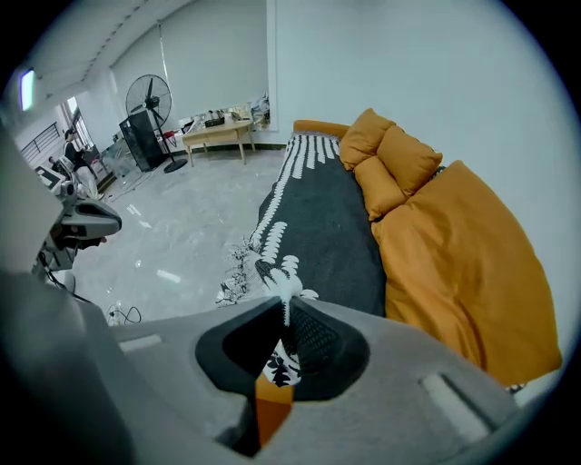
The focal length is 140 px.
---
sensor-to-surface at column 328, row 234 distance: 43 cm
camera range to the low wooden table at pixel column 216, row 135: 128 cm
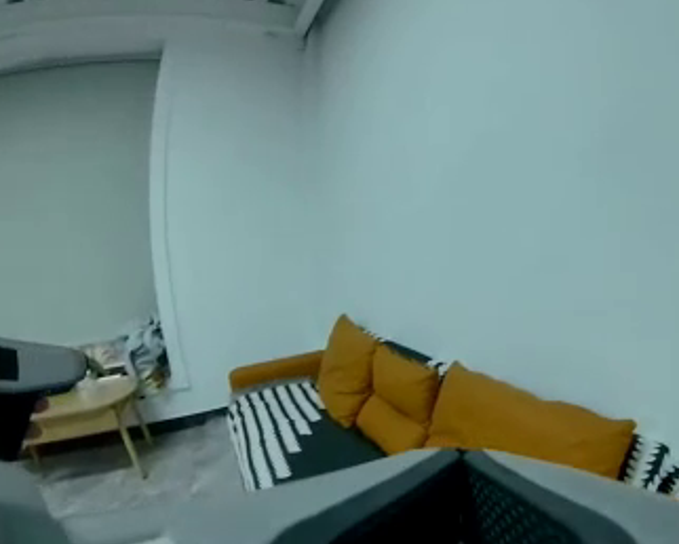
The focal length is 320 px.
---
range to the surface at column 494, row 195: 73 cm
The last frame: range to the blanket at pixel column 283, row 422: 127 cm
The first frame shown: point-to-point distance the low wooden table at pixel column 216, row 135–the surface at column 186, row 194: 75 cm
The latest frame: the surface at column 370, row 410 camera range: 110 cm
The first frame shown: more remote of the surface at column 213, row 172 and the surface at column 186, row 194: the surface at column 213, row 172
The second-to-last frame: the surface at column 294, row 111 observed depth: 136 cm
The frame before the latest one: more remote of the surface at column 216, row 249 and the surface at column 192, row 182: the surface at column 192, row 182
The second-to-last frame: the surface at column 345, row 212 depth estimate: 50 cm
